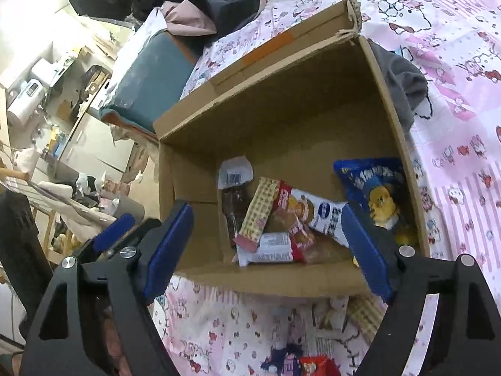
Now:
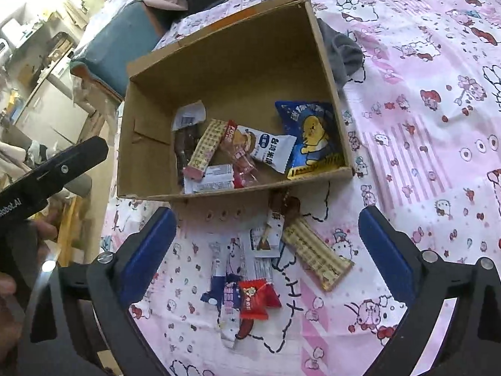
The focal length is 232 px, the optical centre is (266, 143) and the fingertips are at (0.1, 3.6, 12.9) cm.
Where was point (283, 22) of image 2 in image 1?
[333, 60]
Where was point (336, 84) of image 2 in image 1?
[403, 128]
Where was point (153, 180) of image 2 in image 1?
[202, 246]
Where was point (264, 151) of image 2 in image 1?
[325, 222]
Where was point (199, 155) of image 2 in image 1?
[251, 223]
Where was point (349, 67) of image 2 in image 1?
[412, 99]
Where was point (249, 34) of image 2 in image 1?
[293, 76]
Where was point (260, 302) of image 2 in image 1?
[320, 375]
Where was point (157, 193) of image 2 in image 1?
[208, 262]
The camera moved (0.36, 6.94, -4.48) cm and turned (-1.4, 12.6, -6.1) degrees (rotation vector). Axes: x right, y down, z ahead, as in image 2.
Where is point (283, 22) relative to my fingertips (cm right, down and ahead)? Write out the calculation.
In image 1: (333, 60)
Lens distortion: too large to triangulate
Depth: about 23.9 cm
Right of the camera: about 1.8 cm
Down from the camera: about -13.8 cm
Offset = (right, down, depth) - fingertips = (1.8, -13.8, 23.9) - (0.1, 3.6, 12.9) = (1.7, -17.4, 11.0) cm
If I closed now, would that point be between the fingertips? no
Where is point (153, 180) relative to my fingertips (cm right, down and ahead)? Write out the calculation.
In image 1: (202, 246)
Lens distortion: too large to triangulate
Depth: about 31.6 cm
Right of the camera: about -17.0 cm
Down from the camera: about 5.4 cm
Offset = (right, down, depth) - fingertips = (-17.0, 5.4, 31.6) - (0.1, 3.6, 12.9) = (-17.1, 1.8, 18.7) cm
If I closed now, would that point be between the fingertips? no
